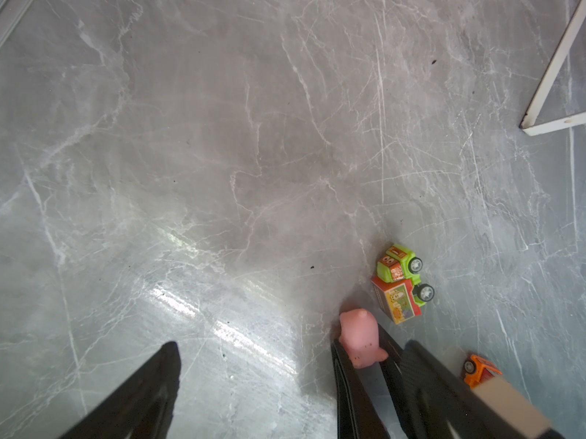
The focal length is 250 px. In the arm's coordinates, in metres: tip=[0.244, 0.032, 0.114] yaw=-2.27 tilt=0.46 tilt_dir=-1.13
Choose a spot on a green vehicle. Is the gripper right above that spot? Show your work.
Green vehicle: pixel (400, 266)
Where the gripper would land: (263, 275)
Error right in the image: about 0.104 m
Error up in the image: about 0.008 m
Image right, in the arm's axes = (cos(yaw), sin(yaw)) = (cos(-2.27), sin(-2.27)) = (-0.644, -0.765)
Image up, in the arm's axes = (-sin(yaw), cos(yaw)) = (0.765, -0.644)
Move = error right * image right + error up * image up = 0.104 * (-0.644, -0.765) + 0.008 * (0.765, -0.644) = (-0.061, -0.085) m
New position = tip + move = (0.244, 0.032) + (-0.061, -0.085) = (0.183, -0.053) m
Length of the move = sqrt((-0.061)^2 + (-0.085)^2) = 0.105 m
Lined up (within 0.02 m)? 0.105 >= 0.02, so no
